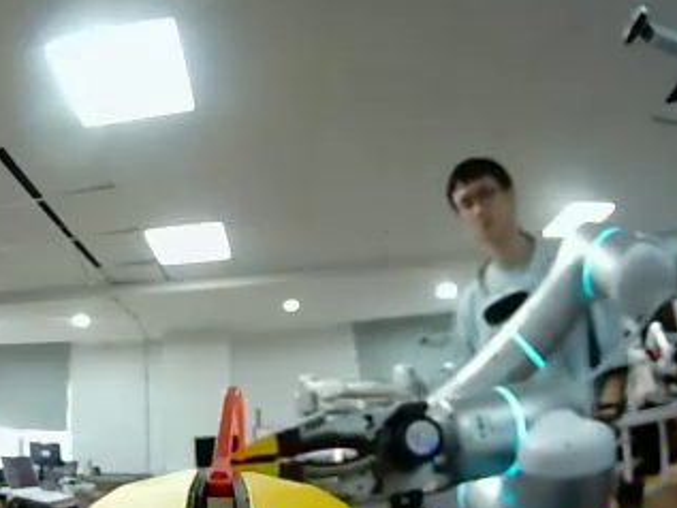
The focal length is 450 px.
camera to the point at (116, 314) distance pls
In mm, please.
Roughly 4265 millimeters.
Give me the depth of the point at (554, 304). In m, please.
Roughly 0.690 meters.
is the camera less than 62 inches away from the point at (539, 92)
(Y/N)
N.
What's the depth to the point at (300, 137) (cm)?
Roughly 254.6 centimeters.
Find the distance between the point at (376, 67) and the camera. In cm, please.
Roughly 214.0 centimeters.
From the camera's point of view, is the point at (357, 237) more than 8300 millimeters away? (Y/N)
N.
